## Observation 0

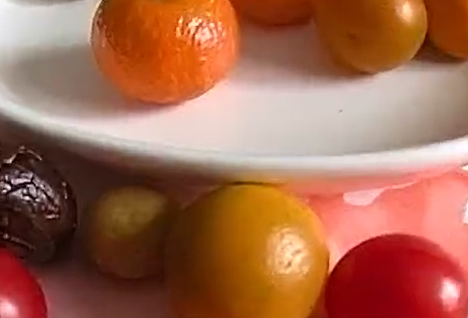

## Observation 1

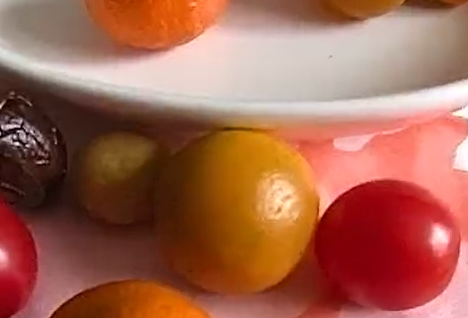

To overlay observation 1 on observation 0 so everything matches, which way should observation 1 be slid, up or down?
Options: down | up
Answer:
down
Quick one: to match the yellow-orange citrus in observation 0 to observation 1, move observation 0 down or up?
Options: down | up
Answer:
up
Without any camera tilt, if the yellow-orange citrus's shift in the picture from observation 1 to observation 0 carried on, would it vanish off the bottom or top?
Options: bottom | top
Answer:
bottom
